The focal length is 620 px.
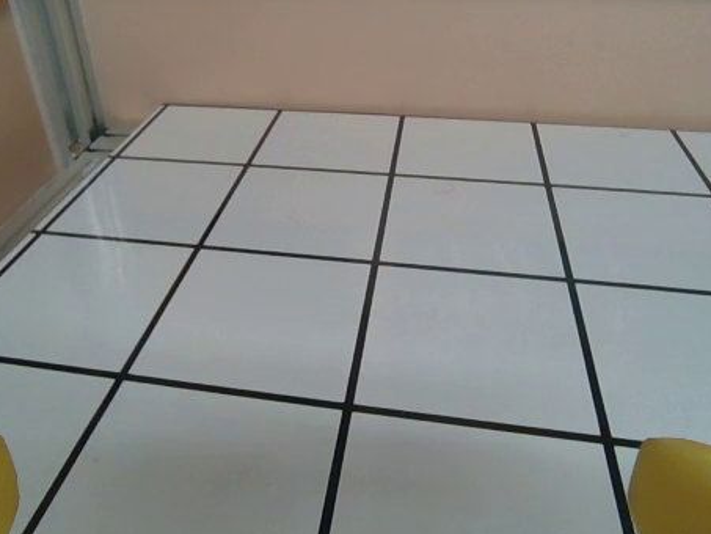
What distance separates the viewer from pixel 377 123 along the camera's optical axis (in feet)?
1.59

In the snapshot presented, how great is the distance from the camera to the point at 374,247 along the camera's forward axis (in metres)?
0.35

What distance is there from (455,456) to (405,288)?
101mm

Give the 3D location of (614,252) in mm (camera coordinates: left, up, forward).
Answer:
(-140, 8, 346)

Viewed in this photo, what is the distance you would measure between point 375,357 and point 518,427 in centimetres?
6.6

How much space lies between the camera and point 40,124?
0.48 metres

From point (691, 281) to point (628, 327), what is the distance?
0.06 m

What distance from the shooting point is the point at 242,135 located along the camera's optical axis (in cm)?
46.6

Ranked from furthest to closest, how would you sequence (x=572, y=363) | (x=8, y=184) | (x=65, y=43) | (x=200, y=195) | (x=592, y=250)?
(x=65, y=43) → (x=8, y=184) → (x=200, y=195) → (x=592, y=250) → (x=572, y=363)

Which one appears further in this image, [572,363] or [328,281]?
[328,281]

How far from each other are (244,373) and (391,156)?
22.2 cm

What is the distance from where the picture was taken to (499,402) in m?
0.26

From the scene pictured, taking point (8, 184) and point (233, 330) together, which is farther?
point (8, 184)

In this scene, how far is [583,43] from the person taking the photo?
0.45 m

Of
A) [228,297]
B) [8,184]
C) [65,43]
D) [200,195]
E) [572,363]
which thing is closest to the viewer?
[572,363]

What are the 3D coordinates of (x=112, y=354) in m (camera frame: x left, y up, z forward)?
(0.111, -0.040, 0.277)

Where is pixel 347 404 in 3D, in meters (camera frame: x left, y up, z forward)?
(0.004, -0.056, 0.257)

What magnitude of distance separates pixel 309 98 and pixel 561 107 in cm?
19.6

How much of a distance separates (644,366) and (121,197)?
0.31 meters

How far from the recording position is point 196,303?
30.7 centimetres

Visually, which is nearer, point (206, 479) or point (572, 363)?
point (206, 479)

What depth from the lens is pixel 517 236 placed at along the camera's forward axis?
358 mm

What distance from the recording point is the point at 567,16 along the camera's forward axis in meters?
0.44
